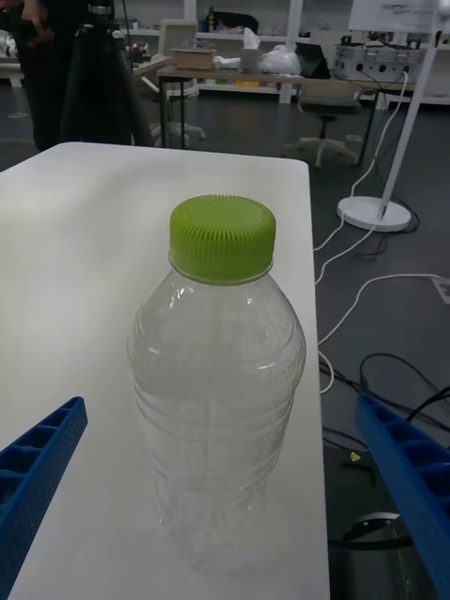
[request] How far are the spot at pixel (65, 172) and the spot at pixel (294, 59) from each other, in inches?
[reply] 86.1 inches
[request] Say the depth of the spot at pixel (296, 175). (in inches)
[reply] 29.9 inches
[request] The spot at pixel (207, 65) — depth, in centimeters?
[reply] 242.3 centimeters
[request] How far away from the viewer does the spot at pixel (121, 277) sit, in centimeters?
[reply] 44.1 centimeters
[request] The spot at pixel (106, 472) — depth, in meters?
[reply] 0.252 meters
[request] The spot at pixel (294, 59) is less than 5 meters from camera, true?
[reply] Yes
